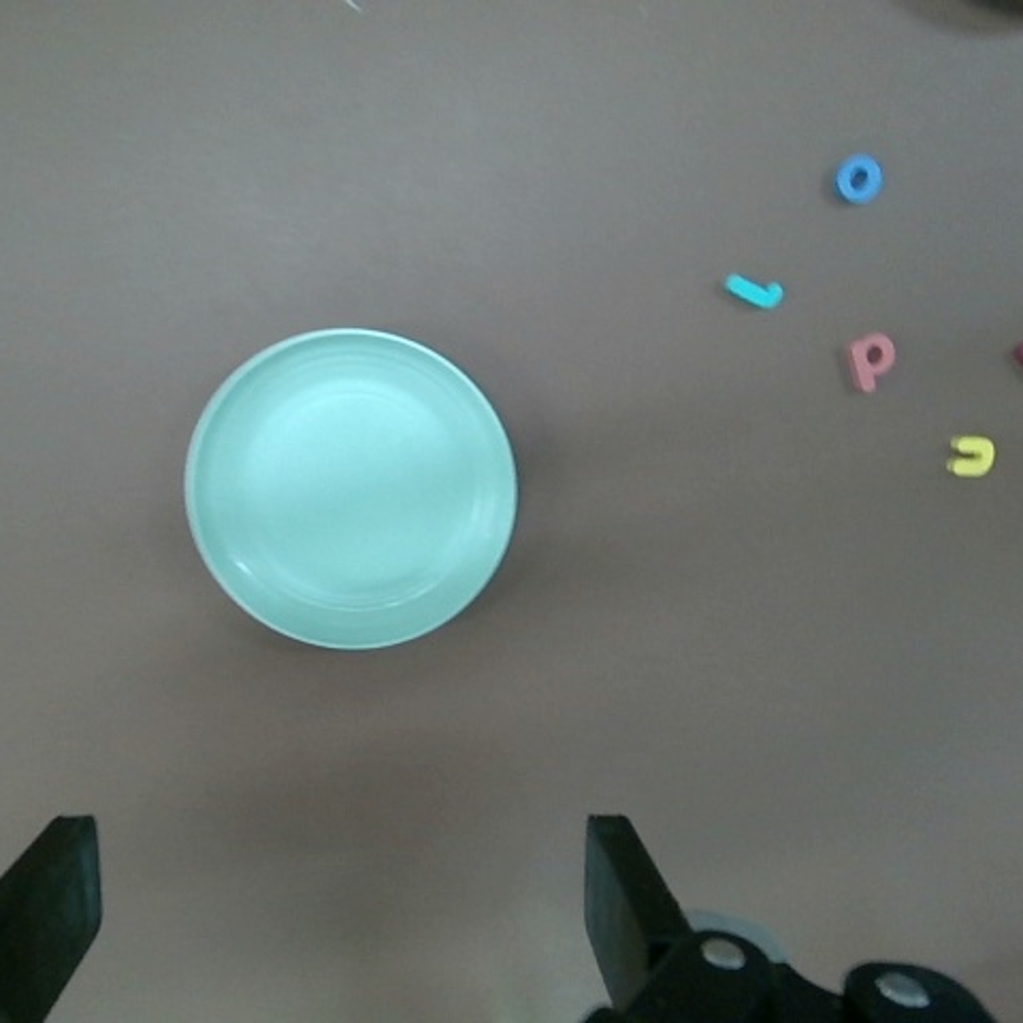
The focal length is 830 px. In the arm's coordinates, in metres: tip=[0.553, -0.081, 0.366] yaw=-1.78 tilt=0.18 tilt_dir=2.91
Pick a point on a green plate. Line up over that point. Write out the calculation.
Green plate: pixel (350, 459)
Where the gripper would land: (382, 467)
Error right in the picture ≈ -0.019 m
Error up in the picture ≈ 0.005 m
Picture right, in the arm's axes = (cos(yaw), sin(yaw)) = (cos(-1.78), sin(-1.78)) = (-0.208, -0.978)
Picture up, in the arm's axes = (-sin(yaw), cos(yaw)) = (0.978, -0.208)
Move = error right × picture right + error up × picture up = -0.019 × (-0.208, -0.978) + 0.005 × (0.978, -0.208) = (0.009, 0.018) m
Target = tip + move = (0.553, -0.081) + (0.009, 0.018) = (0.562, -0.063) m
Length of the move = √(0.009² + 0.018²) = 0.02012 m
Already lined up (within 0.02 m)? 0.02012 ≥ 0.02, so no
